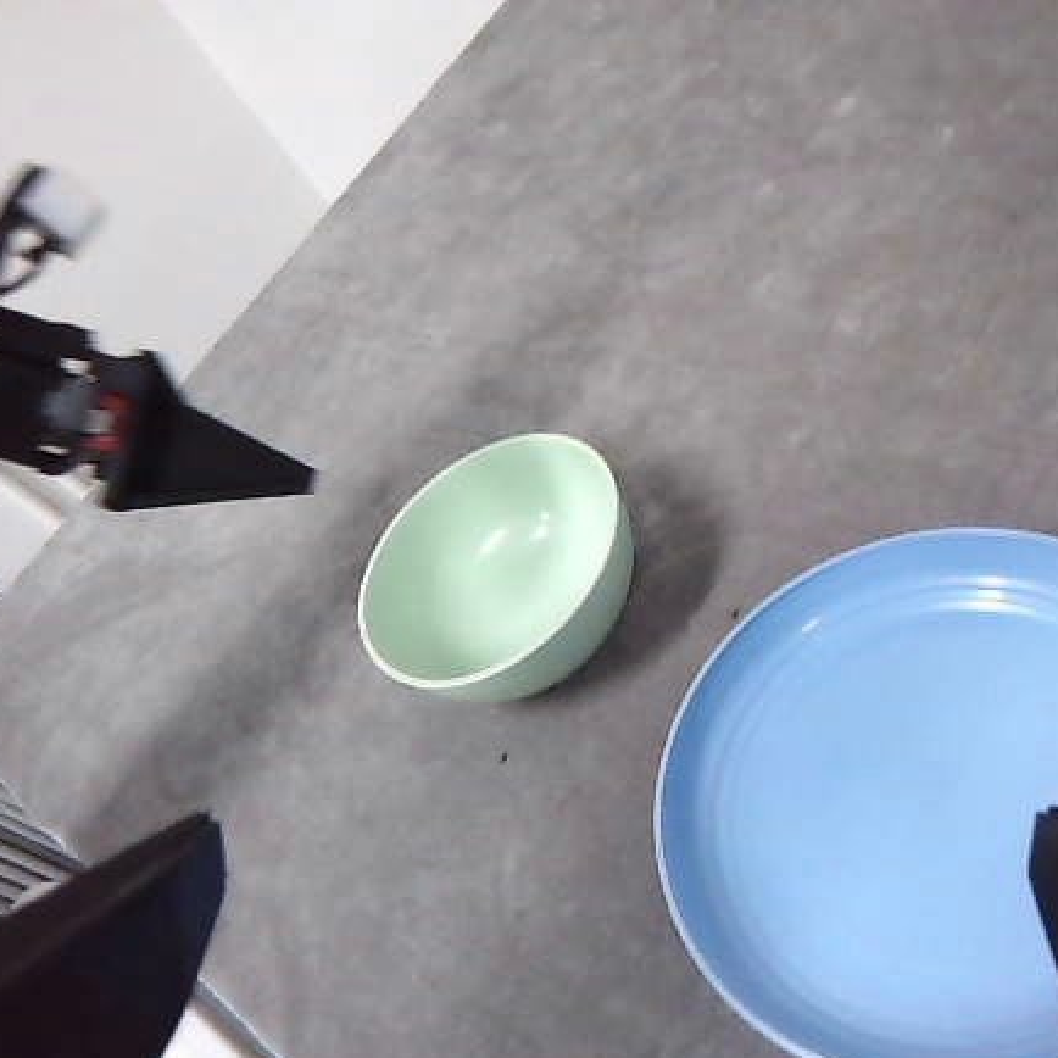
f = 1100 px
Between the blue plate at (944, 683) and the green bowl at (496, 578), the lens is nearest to the blue plate.
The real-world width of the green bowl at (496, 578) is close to 0.133 m.
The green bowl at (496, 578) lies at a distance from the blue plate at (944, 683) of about 0.239 m.
